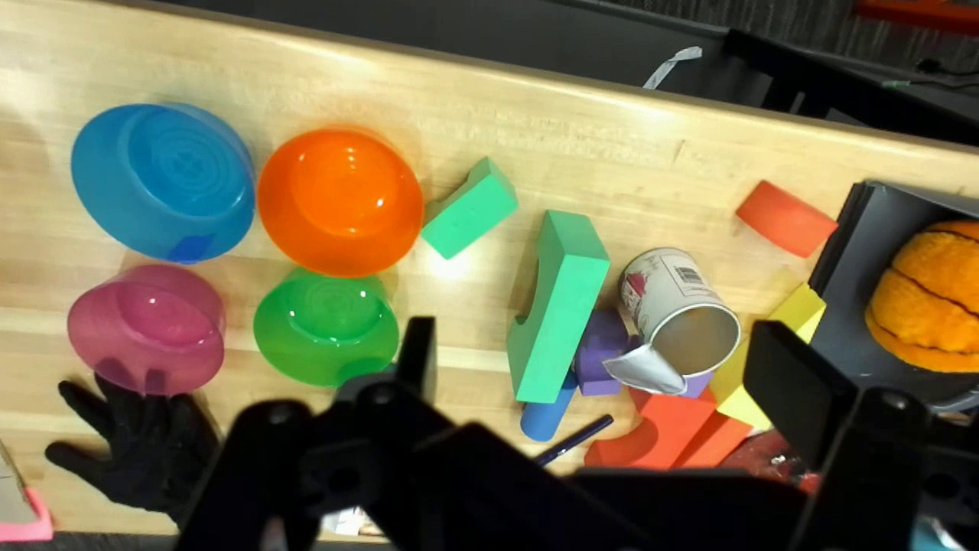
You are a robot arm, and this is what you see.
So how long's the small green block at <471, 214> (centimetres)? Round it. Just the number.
8
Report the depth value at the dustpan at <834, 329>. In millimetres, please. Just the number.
556
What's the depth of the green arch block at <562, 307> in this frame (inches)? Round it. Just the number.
17
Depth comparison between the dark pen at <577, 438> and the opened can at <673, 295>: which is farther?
dark pen
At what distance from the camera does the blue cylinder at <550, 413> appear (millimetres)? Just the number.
547
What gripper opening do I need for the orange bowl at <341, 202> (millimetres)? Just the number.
117
